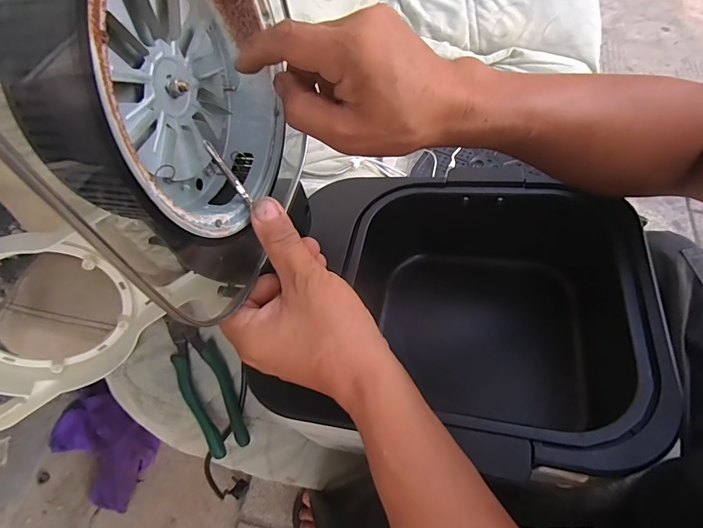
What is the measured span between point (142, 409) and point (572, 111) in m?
0.490

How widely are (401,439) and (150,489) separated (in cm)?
72.6

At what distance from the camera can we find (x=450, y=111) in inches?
10.70

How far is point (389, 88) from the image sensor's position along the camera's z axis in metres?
0.251

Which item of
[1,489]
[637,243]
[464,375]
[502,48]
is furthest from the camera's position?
[502,48]

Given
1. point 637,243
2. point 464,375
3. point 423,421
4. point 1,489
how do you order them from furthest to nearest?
point 1,489, point 464,375, point 637,243, point 423,421

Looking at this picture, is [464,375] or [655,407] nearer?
[655,407]

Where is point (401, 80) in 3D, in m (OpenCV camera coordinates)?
(0.032, -0.116, 0.252)

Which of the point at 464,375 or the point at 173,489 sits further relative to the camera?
the point at 173,489

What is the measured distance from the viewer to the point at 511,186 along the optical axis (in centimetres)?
41.9

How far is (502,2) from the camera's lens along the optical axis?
860 millimetres

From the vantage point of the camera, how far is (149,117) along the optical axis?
234 millimetres

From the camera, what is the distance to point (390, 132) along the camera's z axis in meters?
0.268

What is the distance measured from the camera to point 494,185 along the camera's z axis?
0.423 meters

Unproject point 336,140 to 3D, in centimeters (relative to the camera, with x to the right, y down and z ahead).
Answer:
(-1.0, -8.5, 27.5)

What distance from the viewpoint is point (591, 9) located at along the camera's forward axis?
0.846 m

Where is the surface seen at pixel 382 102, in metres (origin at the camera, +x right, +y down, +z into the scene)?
(0.020, -0.103, 0.254)

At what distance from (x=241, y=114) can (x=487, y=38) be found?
72.5cm

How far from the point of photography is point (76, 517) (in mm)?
716

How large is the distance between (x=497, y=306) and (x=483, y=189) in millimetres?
143

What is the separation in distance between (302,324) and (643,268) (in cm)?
28.5

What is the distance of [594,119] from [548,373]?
10.47 inches

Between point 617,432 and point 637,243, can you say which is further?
point 637,243
